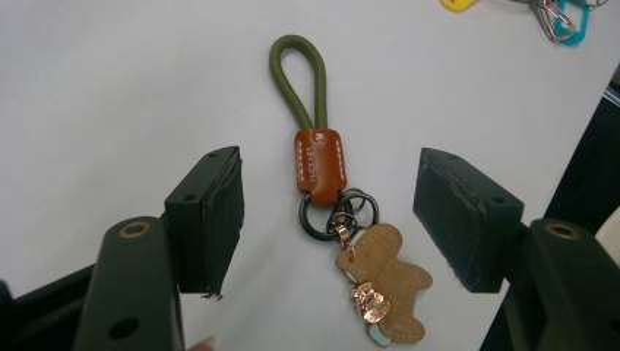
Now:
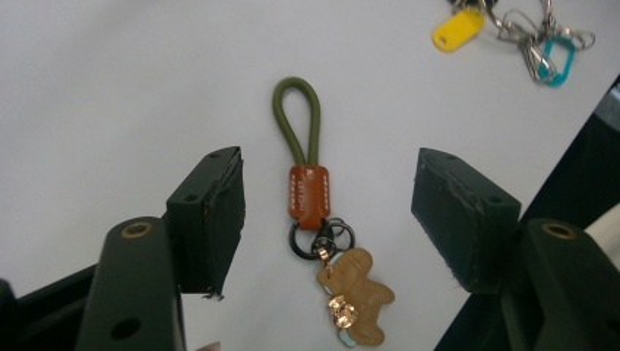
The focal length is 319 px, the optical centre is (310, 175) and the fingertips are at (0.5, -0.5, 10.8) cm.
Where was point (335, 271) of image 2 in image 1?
[358, 253]
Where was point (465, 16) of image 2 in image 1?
out of view
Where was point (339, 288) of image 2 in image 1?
[365, 274]
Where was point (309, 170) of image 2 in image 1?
[318, 134]
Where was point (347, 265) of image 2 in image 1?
[372, 245]
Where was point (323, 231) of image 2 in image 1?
[340, 206]
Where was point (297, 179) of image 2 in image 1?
[304, 146]
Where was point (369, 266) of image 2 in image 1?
[398, 245]
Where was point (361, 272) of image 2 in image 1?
[390, 253]
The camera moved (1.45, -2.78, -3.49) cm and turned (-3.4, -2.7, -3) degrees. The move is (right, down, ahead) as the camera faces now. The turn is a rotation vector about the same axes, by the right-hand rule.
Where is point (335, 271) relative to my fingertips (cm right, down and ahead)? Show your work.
Match in image 1: (358, 253)
Lens distortion: small
Without the rotation = (358, 253) rotated by (3.4, 2.7, 3) degrees = (369, 237)
Disparity in x = 369 - 335 = 34 px
Pixels from centre = 369 - 310 = 59 px
Depth = (focal length * move right - pixels from centre * move ahead) / disparity = (319 * 1.45 - 59 * (-3.49)) / 34 = (462.55 - (-205.91)) / 34 = 668.46 / 34 = 19.7 cm
Right of the camera = (x - centre x) * depth / focal length = (335 - 310) * 19.7 / 319 = 1.5 cm
Down from the camera = (y - centre y) * depth / focal length = (271 - 175) * 19.7 / 319 = 5.9 cm
Offset = (right, down, depth) - fingertips = (1.5, 5.9, 19.7) - (0.5, -0.5, 10.8) = (1.0, 6.4, 8.9) cm
Would the fingertips close on that exact spot? no
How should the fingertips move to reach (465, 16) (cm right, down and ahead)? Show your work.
Match in image 1: out of view, so can't triangulate
Depth: about 25.3 cm
Right of the camera: about 12.5 cm
Down from the camera: about -12.8 cm
Offset = (right, down, depth) - fingertips = (12.5, -12.8, 25.3) - (0.5, -0.5, 10.8) = (12.0, -12.3, 14.5) cm
Would the fingertips close on that exact spot? no
